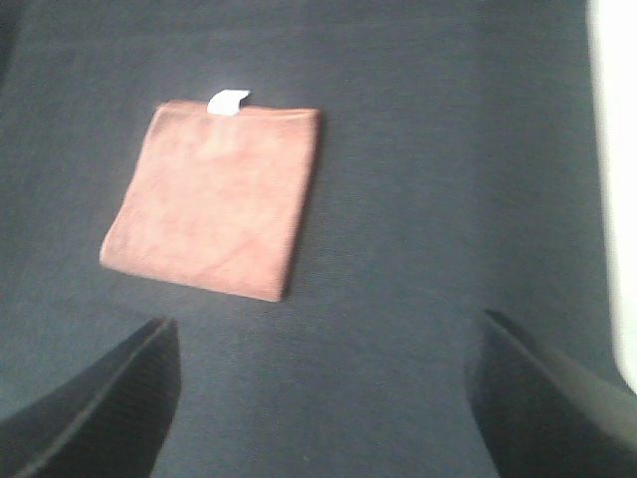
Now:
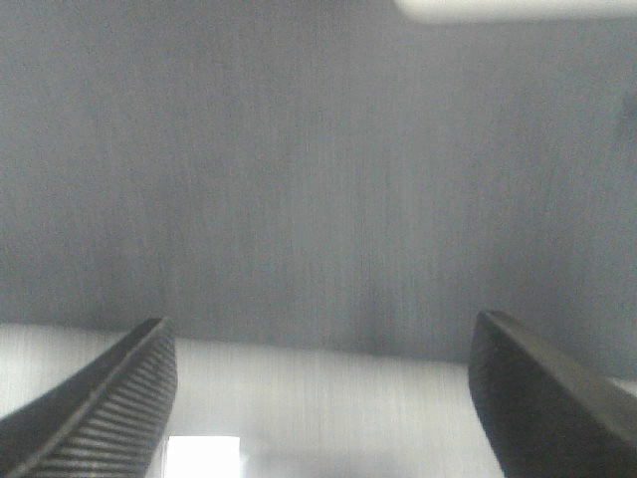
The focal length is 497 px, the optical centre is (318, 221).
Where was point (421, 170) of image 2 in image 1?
out of view
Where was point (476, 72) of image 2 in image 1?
out of view
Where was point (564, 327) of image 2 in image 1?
out of view
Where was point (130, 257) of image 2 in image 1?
out of view
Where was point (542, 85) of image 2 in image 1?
out of view
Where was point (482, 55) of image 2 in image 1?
out of view
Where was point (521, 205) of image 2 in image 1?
out of view
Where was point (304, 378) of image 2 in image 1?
out of view
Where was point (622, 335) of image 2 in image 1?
out of view
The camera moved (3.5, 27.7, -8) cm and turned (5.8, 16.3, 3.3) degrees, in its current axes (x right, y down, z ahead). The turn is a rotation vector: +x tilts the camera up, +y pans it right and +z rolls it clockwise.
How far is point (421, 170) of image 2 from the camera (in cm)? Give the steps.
Match in image 1: out of view, so can't triangulate
Depth ≈ 36.7 cm
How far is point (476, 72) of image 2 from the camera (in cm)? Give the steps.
Match in image 1: out of view, so can't triangulate
Depth ≈ 39.4 cm
